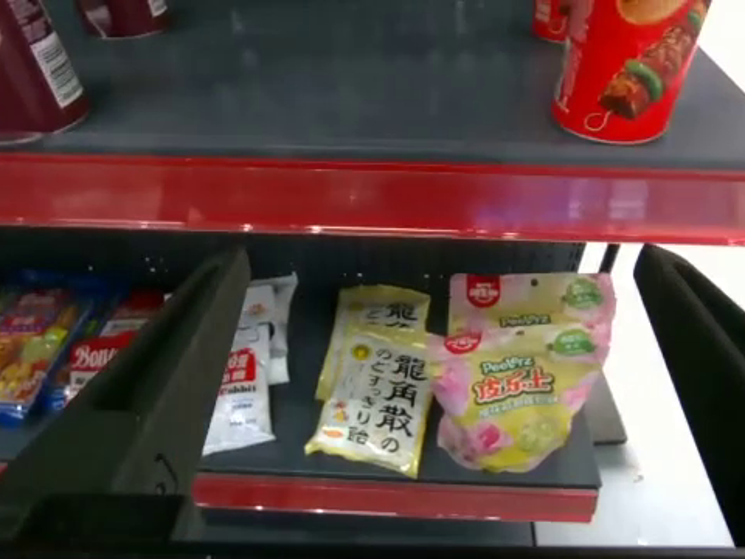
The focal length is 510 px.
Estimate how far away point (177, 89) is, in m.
0.34
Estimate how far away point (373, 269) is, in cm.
75.2
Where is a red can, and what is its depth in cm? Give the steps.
Position in the image: (630, 36)
Edges: (566, 53), (684, 76)
Span in the image = sqrt((684 - 566)^2 + (76 - 53)^2) = 120 px
Physical span ≈ 5.9 cm
Distance from the camera = focal length * physical span / span in the image = 510 * 5.9 / 120 = 25.1 cm
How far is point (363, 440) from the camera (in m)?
0.59
